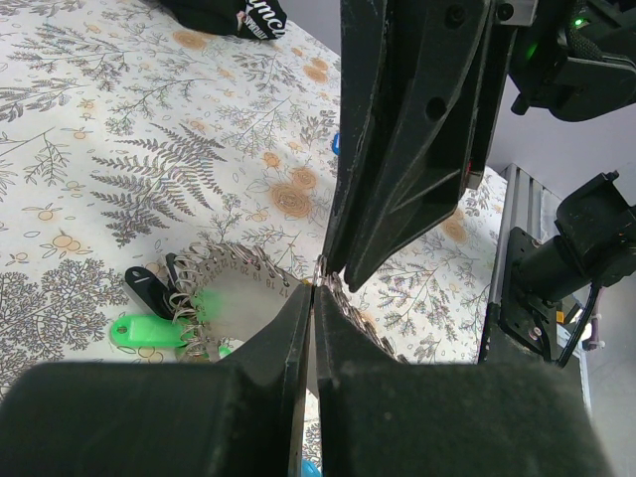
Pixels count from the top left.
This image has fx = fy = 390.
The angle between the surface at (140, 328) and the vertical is 88 deg.
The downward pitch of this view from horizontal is 43 deg.
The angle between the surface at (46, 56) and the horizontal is 0 deg.
